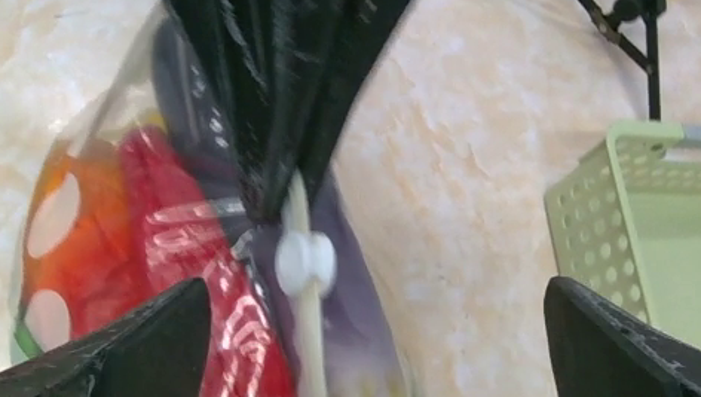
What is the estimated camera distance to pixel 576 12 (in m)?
0.521

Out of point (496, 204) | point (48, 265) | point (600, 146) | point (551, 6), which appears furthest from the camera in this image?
point (551, 6)

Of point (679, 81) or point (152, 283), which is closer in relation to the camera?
point (152, 283)

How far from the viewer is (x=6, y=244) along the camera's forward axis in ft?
1.073

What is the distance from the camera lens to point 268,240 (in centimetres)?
17.9

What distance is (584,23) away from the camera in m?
0.521

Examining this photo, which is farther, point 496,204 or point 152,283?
point 496,204

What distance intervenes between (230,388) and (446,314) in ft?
0.794

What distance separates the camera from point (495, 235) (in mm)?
417

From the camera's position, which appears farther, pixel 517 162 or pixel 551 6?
pixel 551 6

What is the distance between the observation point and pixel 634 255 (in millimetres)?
346

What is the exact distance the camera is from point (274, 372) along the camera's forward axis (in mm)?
164

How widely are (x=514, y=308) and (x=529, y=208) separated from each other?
0.073 m

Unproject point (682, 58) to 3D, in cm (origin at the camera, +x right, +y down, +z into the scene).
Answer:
(29.3, -12.3, 54.5)

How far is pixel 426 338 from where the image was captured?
14.81 inches

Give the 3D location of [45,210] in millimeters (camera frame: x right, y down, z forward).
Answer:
(-101, 4, 220)

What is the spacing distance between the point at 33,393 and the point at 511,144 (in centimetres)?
40.1

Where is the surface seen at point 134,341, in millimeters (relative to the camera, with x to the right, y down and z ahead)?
(-35, 23, 106)

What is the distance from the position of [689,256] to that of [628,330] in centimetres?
41.4

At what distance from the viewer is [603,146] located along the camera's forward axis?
377 millimetres

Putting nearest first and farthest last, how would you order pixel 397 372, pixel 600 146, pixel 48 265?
pixel 397 372 < pixel 48 265 < pixel 600 146

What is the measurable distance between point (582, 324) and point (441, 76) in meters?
0.350

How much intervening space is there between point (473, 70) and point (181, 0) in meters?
0.324
